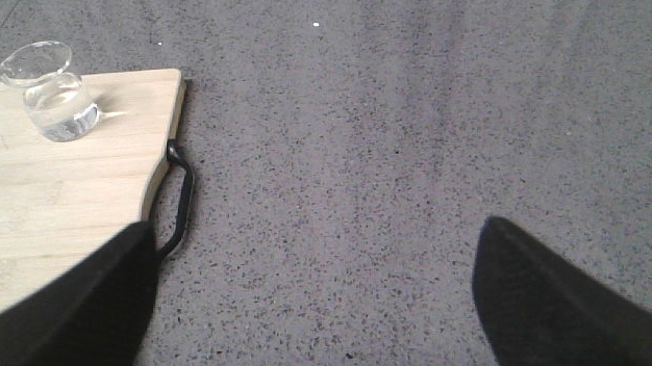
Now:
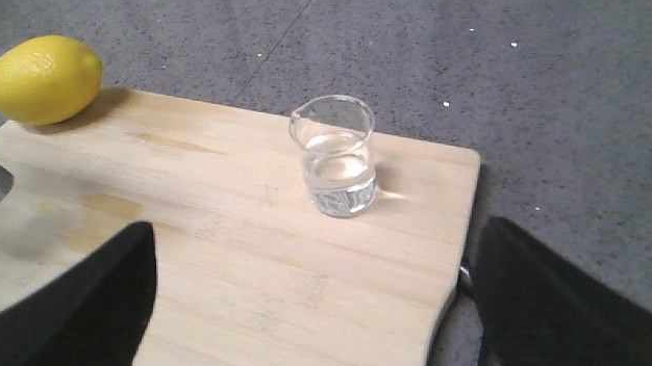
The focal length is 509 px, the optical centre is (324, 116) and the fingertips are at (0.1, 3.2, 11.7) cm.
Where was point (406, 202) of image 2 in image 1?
[124, 115]
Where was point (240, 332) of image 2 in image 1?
out of view
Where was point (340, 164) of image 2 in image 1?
[59, 98]
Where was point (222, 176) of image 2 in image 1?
out of view
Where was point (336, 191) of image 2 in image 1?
[62, 122]
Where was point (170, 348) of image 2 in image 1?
out of view
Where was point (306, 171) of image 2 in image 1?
[30, 111]
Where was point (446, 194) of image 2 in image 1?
[155, 103]
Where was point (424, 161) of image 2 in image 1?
[137, 85]
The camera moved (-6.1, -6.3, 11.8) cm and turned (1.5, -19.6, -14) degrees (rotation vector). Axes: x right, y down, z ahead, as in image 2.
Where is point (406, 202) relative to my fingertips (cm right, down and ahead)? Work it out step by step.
Same point in image 1: (124, 115)
Lens distortion: small
Without the rotation = (124, 115) rotated by (-1.5, 19.6, 14) degrees = (310, 103)
Parallax in y = 103 - 202 = -99 px
Pixels from centre = 103 - 116 = -13 px
Depth = (focal length · move down - pixels from centre · move ahead) / parallax = (509 · (-6.3) - (-13) · 11.8) / (-99) = (-3206.7 - (-153.4)) / (-99) = -3053.3 / (-99) = 30.8 cm
Right of the camera = (x - centre x) · depth / focal length = (406 - 324) · 30.8 / 509 = 5.0 cm
Down from the camera = (y - centre y) · depth / focal length = (202 - 116) · 30.8 / 509 = 5.2 cm
From the fingertips = (right, down, depth) - fingertips = (5.0, 5.2, 30.8) - (0.1, 3.2, 11.7) = (4.9, 2.0, 19.1) cm
Between the fingers? no
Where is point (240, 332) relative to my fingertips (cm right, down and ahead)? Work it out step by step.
Same point in image 1: out of view, so can't triangulate
Depth ≈ 26.5 cm
Right of the camera ≈ -4.3 cm
Down from the camera ≈ 11.1 cm
From the fingertips = (right, down, depth) - fingertips = (-4.3, 11.1, 26.5) - (0.1, 3.2, 11.7) = (-4.4, 7.9, 14.8) cm
Between the fingers? no
